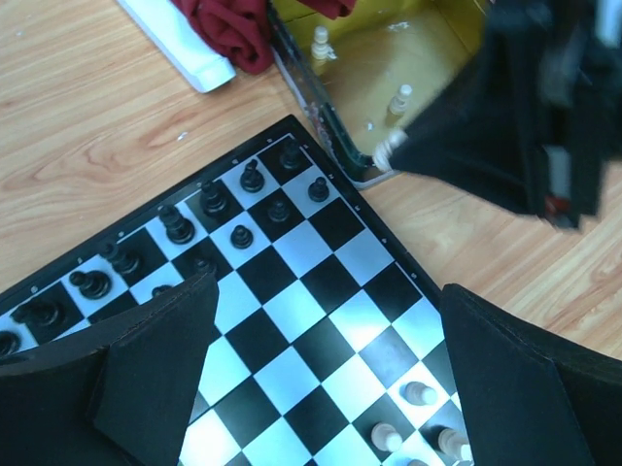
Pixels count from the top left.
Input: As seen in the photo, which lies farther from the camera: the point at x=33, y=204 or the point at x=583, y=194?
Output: the point at x=33, y=204
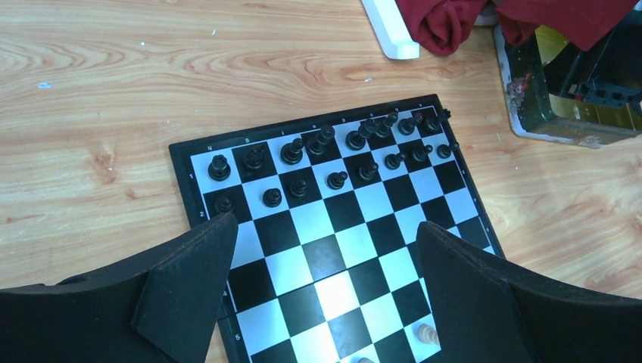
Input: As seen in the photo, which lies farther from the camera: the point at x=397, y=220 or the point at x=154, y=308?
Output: the point at x=397, y=220
